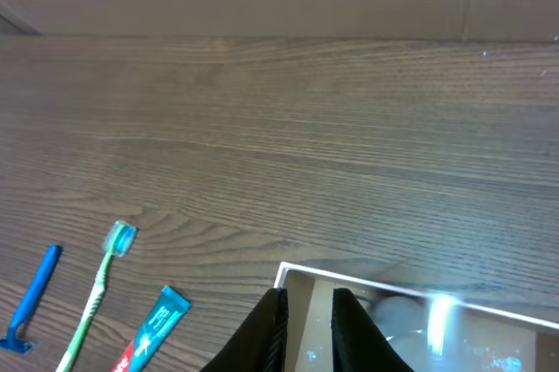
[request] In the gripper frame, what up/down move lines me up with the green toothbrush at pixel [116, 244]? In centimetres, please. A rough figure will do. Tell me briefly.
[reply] It's 14 centimetres down.
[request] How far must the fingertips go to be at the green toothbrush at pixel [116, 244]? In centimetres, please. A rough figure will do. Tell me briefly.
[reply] I'd put it at 35 centimetres.
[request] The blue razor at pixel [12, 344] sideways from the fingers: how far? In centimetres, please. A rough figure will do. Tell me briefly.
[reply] Around 31 centimetres left.
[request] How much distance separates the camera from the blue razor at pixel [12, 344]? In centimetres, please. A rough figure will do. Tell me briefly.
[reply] Maybe 36 centimetres.
